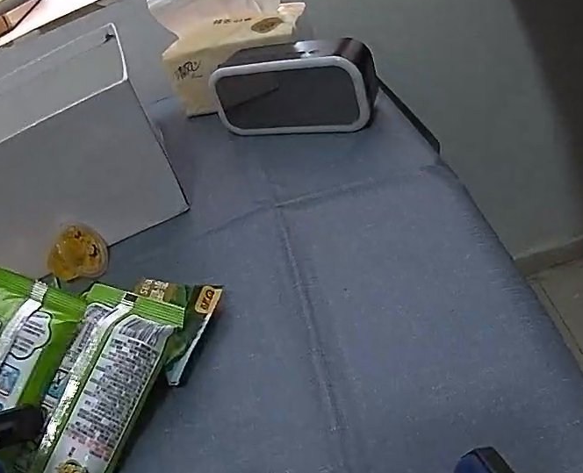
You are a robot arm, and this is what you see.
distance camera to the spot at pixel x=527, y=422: 9 in
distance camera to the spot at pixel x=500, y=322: 11 in
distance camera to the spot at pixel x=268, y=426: 10 in
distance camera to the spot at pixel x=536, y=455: 8 in
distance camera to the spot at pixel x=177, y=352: 12 in
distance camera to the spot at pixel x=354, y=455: 9 in
